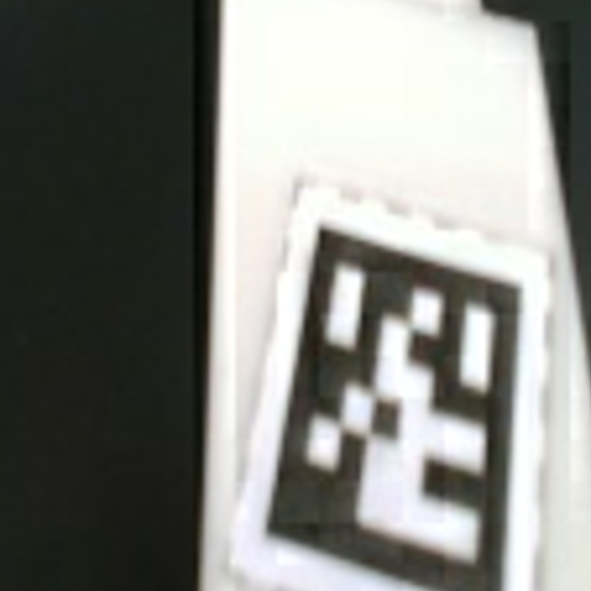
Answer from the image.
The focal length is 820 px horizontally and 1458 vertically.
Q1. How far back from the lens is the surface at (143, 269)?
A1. 174mm or so.

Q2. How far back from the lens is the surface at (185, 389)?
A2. 164mm or so.

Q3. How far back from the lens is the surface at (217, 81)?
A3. 192mm or so.

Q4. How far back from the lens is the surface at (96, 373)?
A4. 165mm or so.

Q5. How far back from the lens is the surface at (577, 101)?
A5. 192mm or so.

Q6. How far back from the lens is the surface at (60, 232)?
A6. 177mm or so.

